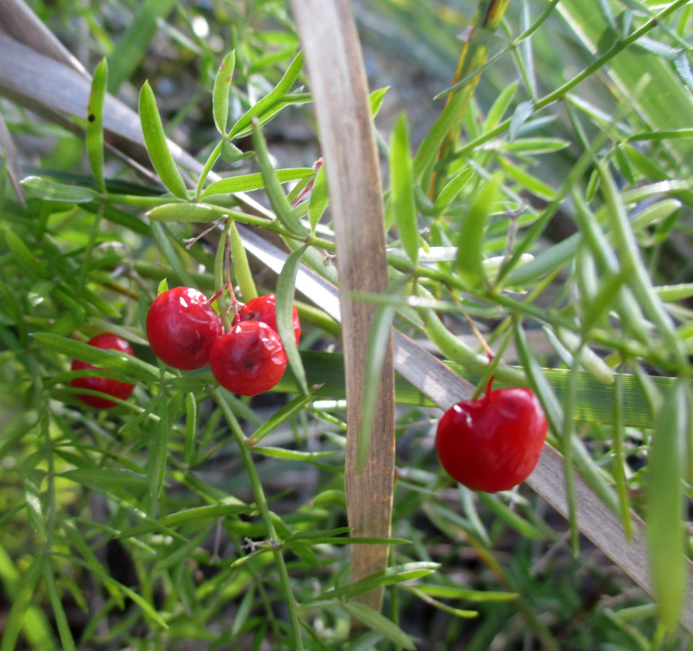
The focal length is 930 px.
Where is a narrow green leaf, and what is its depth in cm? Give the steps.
Pixel: (667, 505)
Endpoints: (667, 627), (678, 382)
Apparent size = √((678 − 667)² + (627 − 382)²) = 245 px
Physical size ≈ 1.6 cm
Distance from the camera = focal length × physical size ÷ apparent size = 930 × 1.6 ÷ 245 = 6.1 cm
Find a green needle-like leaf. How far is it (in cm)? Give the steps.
Pixel: (97, 123)
Endpoints: (100, 189), (102, 59)
Apparent size = √((102 − 100)² + (189 − 59)²) = 130 px
Physical size ≈ 1.2 cm
Distance from the camera = focal length × physical size ÷ apparent size = 930 × 1.2 ÷ 130 = 8.6 cm
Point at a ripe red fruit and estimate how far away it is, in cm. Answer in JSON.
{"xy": [492, 439], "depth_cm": 7.2}
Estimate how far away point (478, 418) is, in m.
0.073
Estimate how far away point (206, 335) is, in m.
0.081
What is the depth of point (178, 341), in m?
0.080
